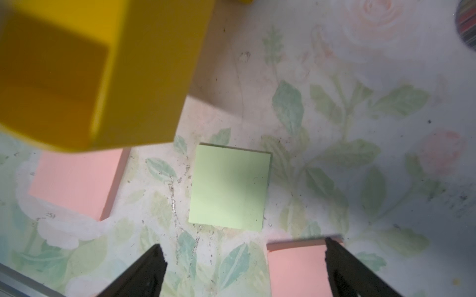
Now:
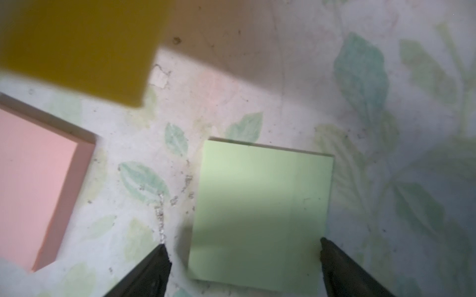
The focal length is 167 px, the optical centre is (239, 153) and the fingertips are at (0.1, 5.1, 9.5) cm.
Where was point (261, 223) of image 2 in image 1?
[229, 191]
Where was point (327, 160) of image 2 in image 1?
[267, 155]
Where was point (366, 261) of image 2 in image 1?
[290, 213]
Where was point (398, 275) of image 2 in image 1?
[308, 220]
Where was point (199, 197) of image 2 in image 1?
[194, 178]
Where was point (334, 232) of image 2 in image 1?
[271, 196]
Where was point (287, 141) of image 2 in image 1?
[245, 144]
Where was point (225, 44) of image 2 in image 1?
[208, 87]
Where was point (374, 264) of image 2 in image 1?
[294, 214]
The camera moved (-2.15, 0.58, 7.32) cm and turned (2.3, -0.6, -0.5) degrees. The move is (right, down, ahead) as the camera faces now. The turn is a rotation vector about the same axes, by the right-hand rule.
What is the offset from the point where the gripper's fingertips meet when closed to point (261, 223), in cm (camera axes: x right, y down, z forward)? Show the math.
In image 1: (229, 191)
Lens distortion: small
Without the rotation = (229, 191) rotated by (-2.3, 0.6, 0.5) degrees = (230, 198)
Parallax in x = 230 - 261 = -31 px
Pixels from centre = 230 - 239 = -9 px
Depth = (focal length * move right - pixels from centre * move ahead) / parallax = (167 * (-2.15) - (-9) * 7.32) / (-31) = (-359.05 - (-65.88)) / (-31) = -293.17 / (-31) = 9.5 cm
Right of the camera ≈ 1.2 cm
Down from the camera ≈ 3.7 cm
From the fingertips = (right, down, depth) - fingertips = (1.2, 3.7, 9.5) - (0.1, 5.1, 9.5) = (1.1, -1.4, 0.0) cm
Is that point where the fingertips would close? maybe
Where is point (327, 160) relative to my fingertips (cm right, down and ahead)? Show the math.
In image 1: (267, 155)
Lens distortion: small
Without the rotation = (267, 155) rotated by (-2.3, 0.6, 0.5) degrees = (269, 162)
Parallax in x = 269 - 327 = -58 px
Pixels from centre = 269 - 239 = 30 px
Depth = (focal length * move right - pixels from centre * move ahead) / parallax = (167 * (-2.15) - 30 * 7.32) / (-58) = (-359.05 - 219.6) / (-58) = -578.65 / (-58) = 10.0 cm
Right of the camera = (x - centre x) * depth / focal length = (327 - 239) * 10.0 / 167 = 5.3 cm
Down from the camera = (y - centre y) * depth / focal length = (160 - 153) * 10.0 / 167 = 0.4 cm
From the fingertips = (right, down, depth) - fingertips = (5.3, 0.4, 10.0) - (0.1, 5.1, 9.5) = (5.2, -4.7, 0.5) cm
Is that point where the fingertips would close? no
